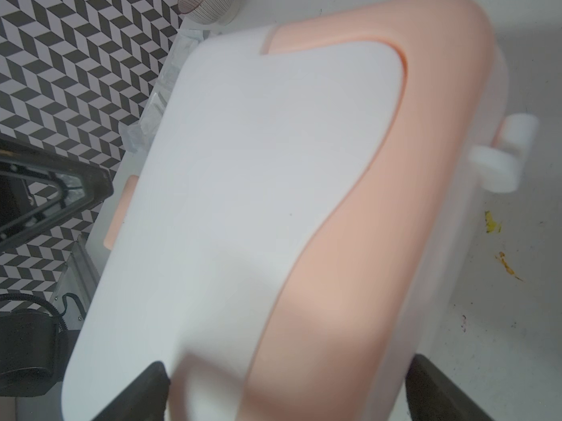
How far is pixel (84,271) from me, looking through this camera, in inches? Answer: Approximately 19.6 in
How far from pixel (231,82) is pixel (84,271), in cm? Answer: Approximately 54.9 cm
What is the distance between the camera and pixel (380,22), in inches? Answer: Approximately 3.3 in
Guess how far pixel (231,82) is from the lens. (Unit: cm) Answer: Approximately 11.9 cm
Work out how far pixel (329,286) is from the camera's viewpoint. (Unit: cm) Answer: Approximately 6.8 cm
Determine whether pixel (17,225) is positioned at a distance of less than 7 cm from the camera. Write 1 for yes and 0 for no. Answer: 0
